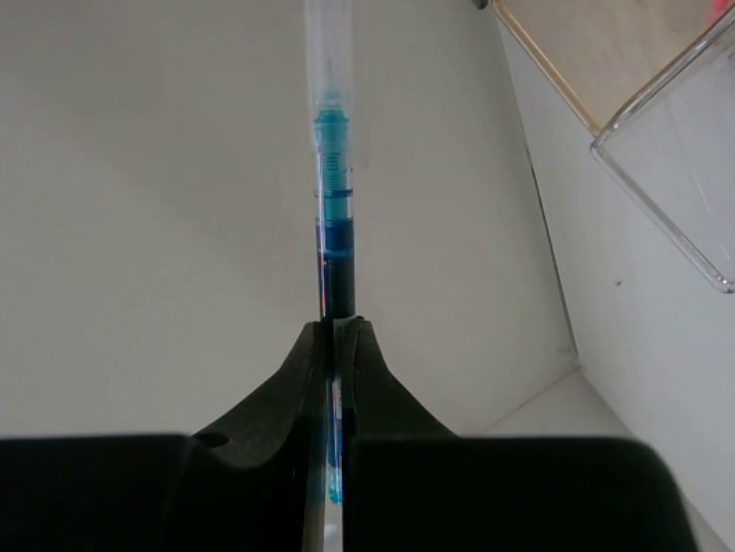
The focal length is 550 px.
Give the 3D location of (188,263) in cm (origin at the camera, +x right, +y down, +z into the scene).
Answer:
(-15.7, -1.1, 47.8)

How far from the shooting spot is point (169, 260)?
18.37 inches

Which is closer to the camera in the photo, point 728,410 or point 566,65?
point 566,65

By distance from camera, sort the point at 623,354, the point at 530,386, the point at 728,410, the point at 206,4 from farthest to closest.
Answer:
the point at 530,386 → the point at 623,354 → the point at 728,410 → the point at 206,4

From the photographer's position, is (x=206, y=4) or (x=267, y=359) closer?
(x=206, y=4)

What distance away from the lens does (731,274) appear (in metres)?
0.22

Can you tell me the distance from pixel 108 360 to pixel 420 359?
0.41 metres

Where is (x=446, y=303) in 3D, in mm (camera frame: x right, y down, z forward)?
(100, 35, 699)

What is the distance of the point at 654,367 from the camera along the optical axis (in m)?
0.60

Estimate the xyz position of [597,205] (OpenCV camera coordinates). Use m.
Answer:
(0.194, -0.060, 0.461)

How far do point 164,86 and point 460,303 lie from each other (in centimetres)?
46.4

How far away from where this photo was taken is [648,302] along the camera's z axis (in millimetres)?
493

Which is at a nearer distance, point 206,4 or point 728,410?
point 206,4

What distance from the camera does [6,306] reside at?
1.402 feet

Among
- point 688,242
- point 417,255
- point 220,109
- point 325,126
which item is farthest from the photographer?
point 417,255

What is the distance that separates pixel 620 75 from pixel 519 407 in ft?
3.03

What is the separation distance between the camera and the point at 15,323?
1.448 ft

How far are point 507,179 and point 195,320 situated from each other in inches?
13.87

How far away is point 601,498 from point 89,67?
1.271ft

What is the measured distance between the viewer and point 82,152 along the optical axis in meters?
0.37

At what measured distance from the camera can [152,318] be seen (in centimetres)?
50.4

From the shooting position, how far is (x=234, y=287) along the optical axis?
0.52 m

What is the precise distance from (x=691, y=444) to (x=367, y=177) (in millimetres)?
503
